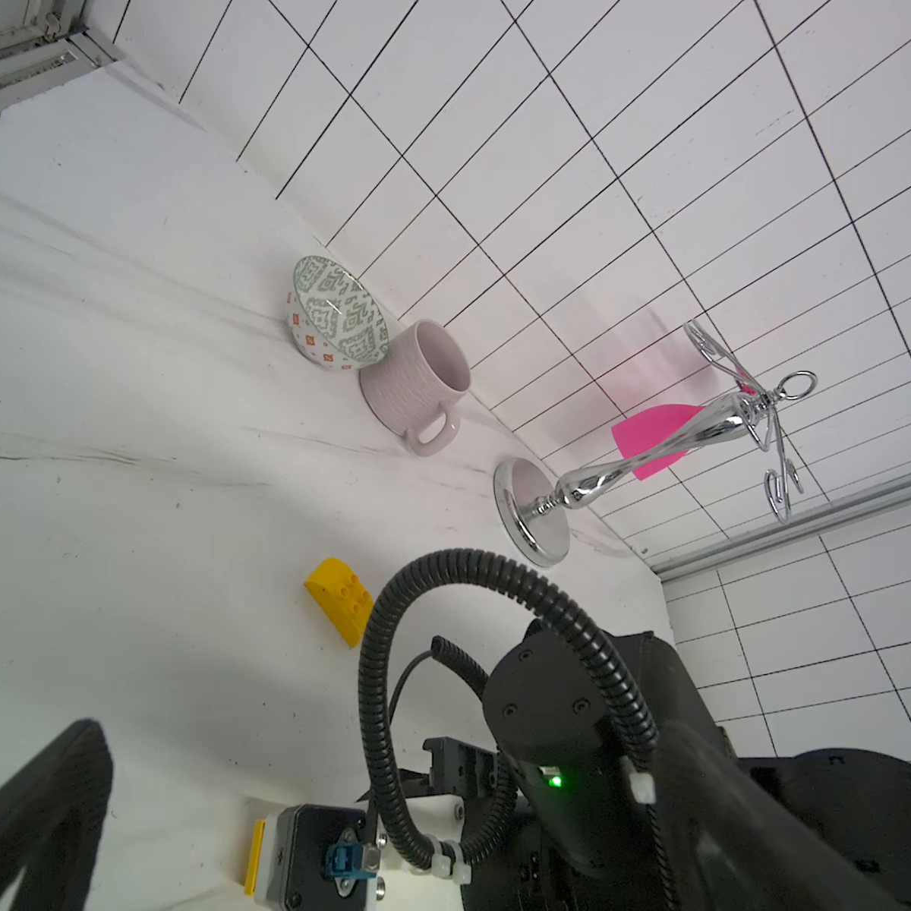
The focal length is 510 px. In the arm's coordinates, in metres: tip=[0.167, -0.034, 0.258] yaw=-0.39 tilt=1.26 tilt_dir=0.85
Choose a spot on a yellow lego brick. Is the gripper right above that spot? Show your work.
Yellow lego brick: at (337, 590)
Going straight down, the gripper lands at: (7, 823)
Gap right in the picture ≈ 0.162 m
Gap up in the picture ≈ 0.147 m
Picture right, in the arm's axes = (cos(yaw), sin(yaw)) = (cos(-0.39), sin(-0.39)) = (0.925, -0.380)
Picture up, in the arm's axes = (-sin(yaw), cos(yaw)) = (0.380, 0.925)
Move = gap right × picture right + gap up × picture up = 0.162 × (0.925, -0.380) + 0.147 × (0.380, 0.925) = (0.206, 0.074) m
New position = tip + move = (0.167, -0.034) + (0.206, 0.074) = (0.373, 0.040) m
Length of the move = √(0.206² + 0.074²) = 0.219 m
Lined up (within 0.02 m)? 0.219 ≥ 0.02, so no
